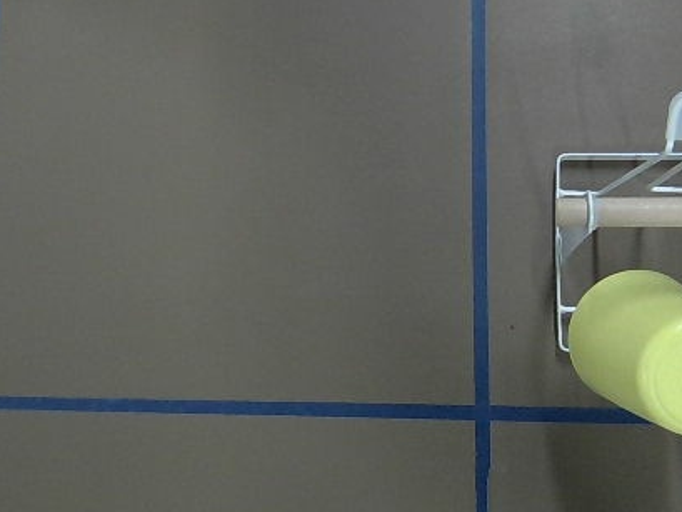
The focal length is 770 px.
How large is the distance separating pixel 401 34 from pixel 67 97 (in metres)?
0.270

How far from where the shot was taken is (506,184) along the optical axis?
1.755ft

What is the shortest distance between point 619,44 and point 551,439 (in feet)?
0.899

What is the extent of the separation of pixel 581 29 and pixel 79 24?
1.283 feet

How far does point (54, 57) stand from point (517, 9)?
0.367 metres

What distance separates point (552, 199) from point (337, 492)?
0.249 meters

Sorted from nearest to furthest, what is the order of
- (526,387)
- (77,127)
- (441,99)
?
(526,387)
(441,99)
(77,127)

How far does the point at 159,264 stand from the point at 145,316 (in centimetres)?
4.0

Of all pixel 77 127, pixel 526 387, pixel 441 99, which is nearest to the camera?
pixel 526 387

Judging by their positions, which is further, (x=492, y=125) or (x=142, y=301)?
(x=142, y=301)

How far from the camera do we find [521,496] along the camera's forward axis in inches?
20.04

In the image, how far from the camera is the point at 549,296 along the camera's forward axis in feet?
1.707

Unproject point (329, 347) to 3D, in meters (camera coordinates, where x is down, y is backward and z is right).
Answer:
(0.065, -0.547, -0.008)

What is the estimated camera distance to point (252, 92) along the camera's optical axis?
58.2 cm

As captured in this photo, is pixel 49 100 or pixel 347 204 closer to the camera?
pixel 347 204

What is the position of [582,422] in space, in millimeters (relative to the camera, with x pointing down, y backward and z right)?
(109, -507, 158)

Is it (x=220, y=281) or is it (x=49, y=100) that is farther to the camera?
(x=49, y=100)

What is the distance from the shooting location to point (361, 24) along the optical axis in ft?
1.873

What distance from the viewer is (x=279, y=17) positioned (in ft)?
1.918

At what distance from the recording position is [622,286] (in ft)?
1.332

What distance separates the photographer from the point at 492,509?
512mm

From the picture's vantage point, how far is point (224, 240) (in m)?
0.572

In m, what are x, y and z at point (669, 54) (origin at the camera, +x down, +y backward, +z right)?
(-0.138, -0.523, 0.225)
